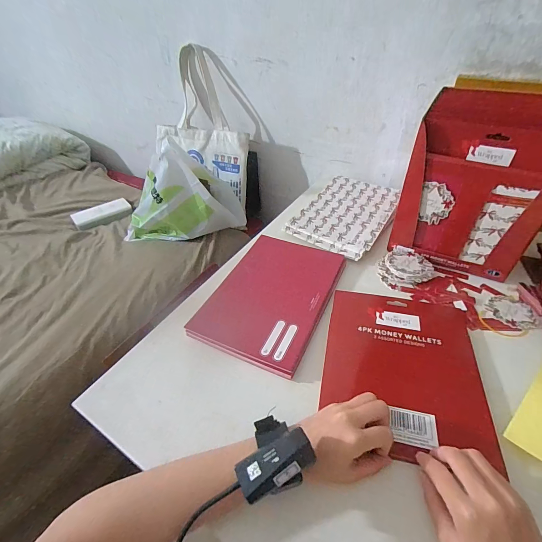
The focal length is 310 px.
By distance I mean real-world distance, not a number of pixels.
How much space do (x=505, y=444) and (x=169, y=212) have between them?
0.767 metres

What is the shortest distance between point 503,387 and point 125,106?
1350 mm

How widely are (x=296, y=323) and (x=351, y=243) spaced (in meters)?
0.217

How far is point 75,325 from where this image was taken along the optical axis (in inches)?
24.97

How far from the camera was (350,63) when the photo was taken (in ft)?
2.265

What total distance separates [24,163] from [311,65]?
1.095m

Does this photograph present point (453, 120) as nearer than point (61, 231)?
Yes

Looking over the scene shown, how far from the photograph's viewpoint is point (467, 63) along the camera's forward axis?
1.918 ft

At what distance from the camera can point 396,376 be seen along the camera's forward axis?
40.0cm

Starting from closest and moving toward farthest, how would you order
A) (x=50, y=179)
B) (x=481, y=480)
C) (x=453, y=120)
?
1. (x=481, y=480)
2. (x=453, y=120)
3. (x=50, y=179)

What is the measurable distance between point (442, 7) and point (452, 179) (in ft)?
1.153

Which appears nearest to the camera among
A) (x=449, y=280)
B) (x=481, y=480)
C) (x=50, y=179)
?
(x=481, y=480)

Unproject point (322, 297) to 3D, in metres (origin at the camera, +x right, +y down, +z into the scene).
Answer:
(0.084, 0.043, 0.501)

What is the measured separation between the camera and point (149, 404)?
0.395 m

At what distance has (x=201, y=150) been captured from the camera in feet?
2.916

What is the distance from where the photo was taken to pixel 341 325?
461 mm

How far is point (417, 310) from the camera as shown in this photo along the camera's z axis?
476 mm

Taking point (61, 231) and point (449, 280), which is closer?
point (449, 280)

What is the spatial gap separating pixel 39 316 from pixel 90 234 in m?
0.313

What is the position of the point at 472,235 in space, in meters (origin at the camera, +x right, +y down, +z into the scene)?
(0.334, -0.059, 0.509)

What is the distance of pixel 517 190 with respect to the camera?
1.447 feet

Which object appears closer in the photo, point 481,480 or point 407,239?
point 481,480

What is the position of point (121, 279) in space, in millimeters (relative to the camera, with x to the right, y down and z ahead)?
(-354, 21, 727)
